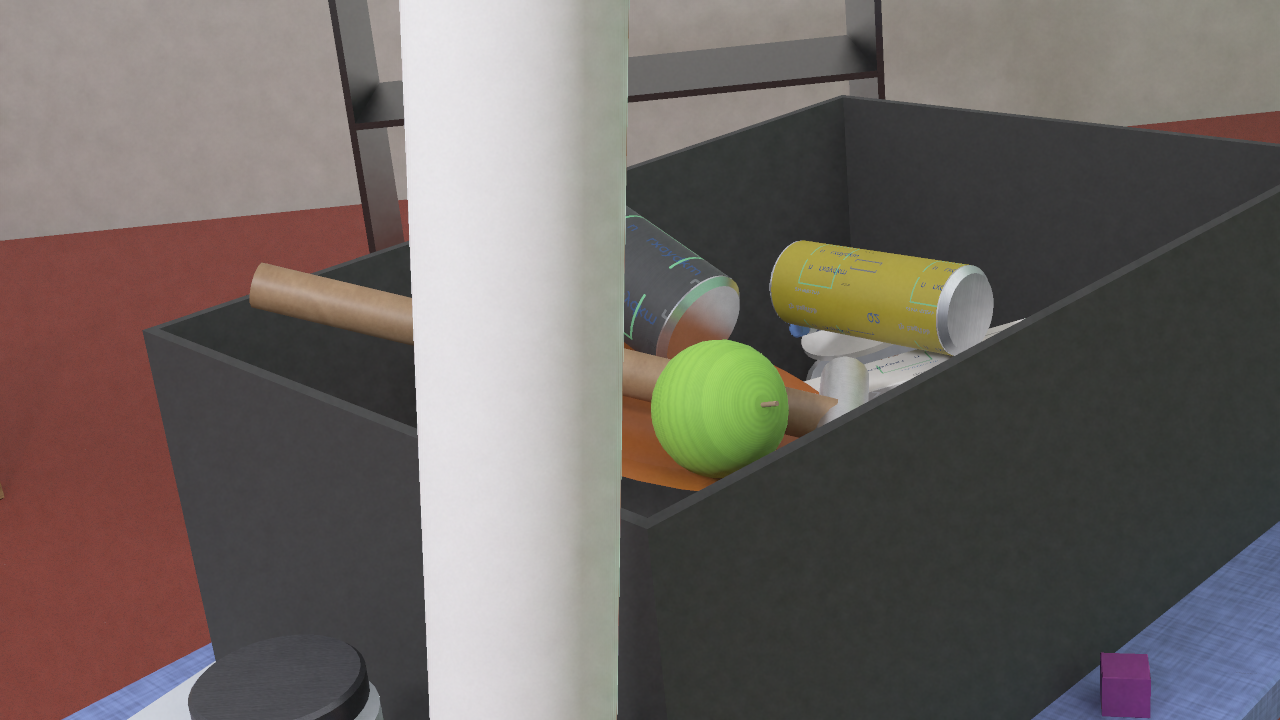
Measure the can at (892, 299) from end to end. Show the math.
Real span: about 13.8 cm
Edge pixels: (770, 281), (991, 314)
Apparent span = sqrt((991 - 770)^2 + (314 - 281)^2) = 223 px
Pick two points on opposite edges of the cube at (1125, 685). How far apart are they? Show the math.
Real span: about 2.5 cm
Edge pixels: (1100, 685), (1150, 685)
Apparent span = 1150 - 1100 = 50 px
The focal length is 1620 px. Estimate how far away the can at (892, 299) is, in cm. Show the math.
Depth = focal length * real span / apparent span = 1620 * 13.8 / 223 = 100.3 cm
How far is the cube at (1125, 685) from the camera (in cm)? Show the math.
Depth = focal length * real span / apparent span = 1620 * 2.5 / 50 = 81.0 cm
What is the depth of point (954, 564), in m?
0.767
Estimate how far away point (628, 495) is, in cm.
113.5
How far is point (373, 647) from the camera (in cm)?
81.1
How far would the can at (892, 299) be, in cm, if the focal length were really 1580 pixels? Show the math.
Depth = focal length * real span / apparent span = 1580 * 13.8 / 223 = 97.8 cm
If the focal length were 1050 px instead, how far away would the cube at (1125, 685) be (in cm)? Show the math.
Depth = focal length * real span / apparent span = 1050 * 2.5 / 50 = 52.5 cm
